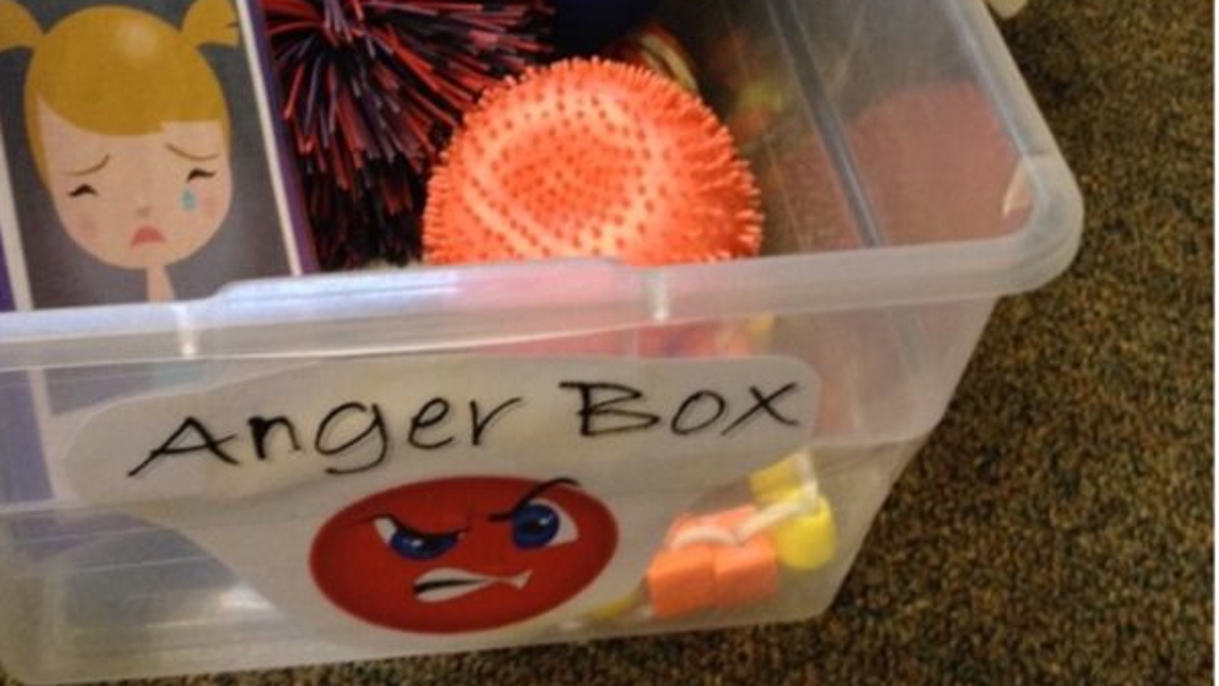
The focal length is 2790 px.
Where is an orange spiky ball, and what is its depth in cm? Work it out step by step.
Position in the image: (593, 172)
Edge pixels: (433, 172), (752, 176)
Apparent span = √((752 − 433)² + (176 − 172)²) = 319 px
True span ≈ 7.0 cm
Depth = focal length × true span / apparent span = 2790 × 7.0 / 319 = 61.2 cm
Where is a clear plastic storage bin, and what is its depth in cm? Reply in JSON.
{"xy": [427, 372], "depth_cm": 55.3}
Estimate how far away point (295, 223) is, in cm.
63.0
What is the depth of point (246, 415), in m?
0.559
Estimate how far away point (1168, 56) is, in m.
0.814
